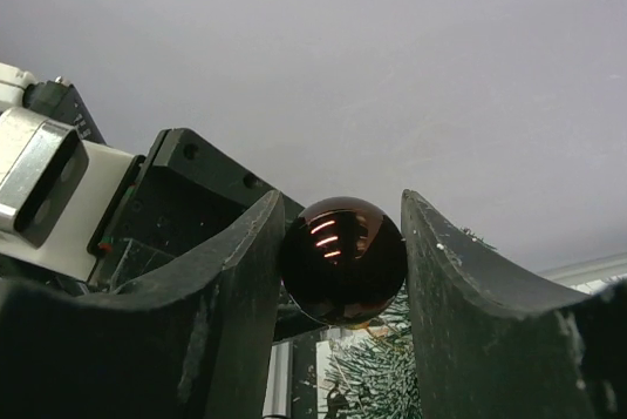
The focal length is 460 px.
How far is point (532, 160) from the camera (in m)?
0.67
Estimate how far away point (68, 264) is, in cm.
19.3
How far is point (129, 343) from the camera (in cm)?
4.0
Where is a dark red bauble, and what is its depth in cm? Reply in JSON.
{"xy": [342, 256], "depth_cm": 12.0}
